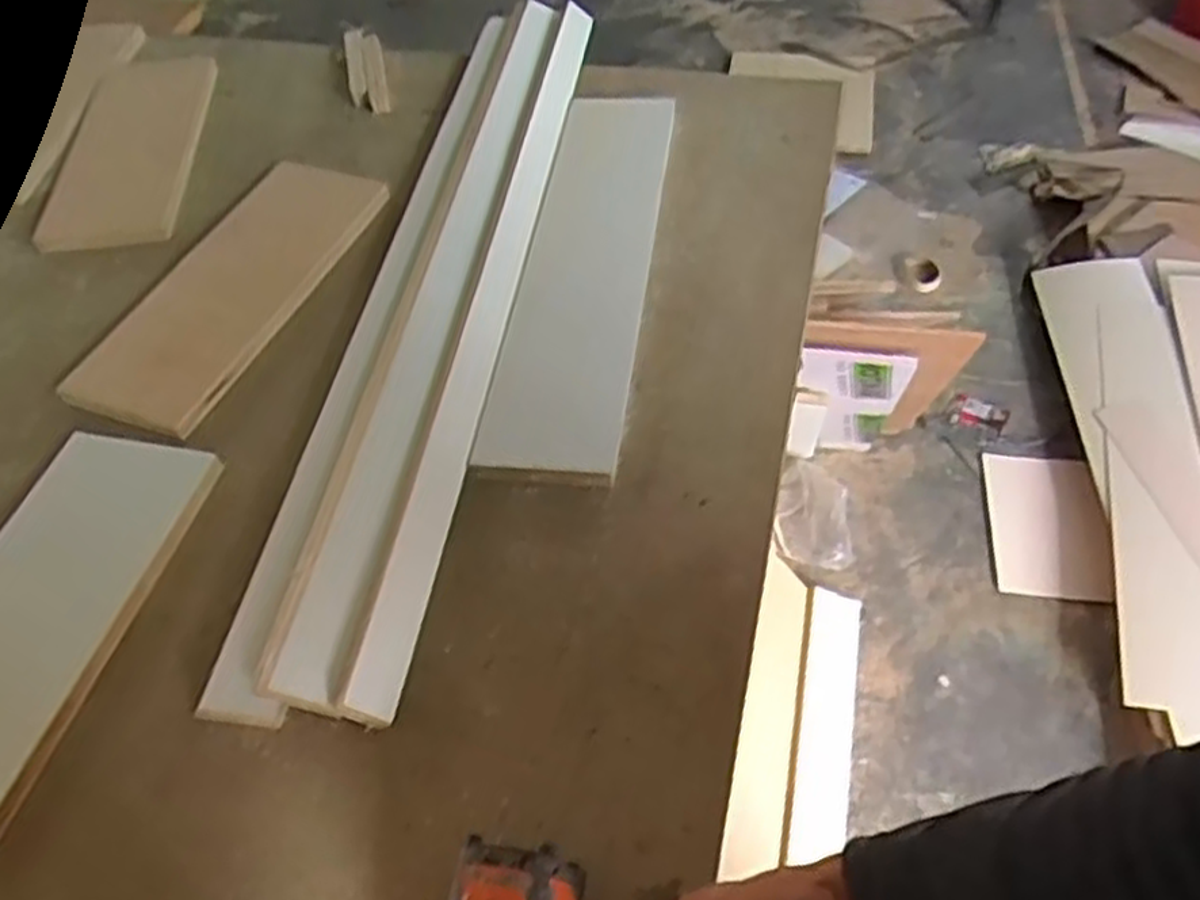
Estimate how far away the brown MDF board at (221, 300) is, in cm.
85.8
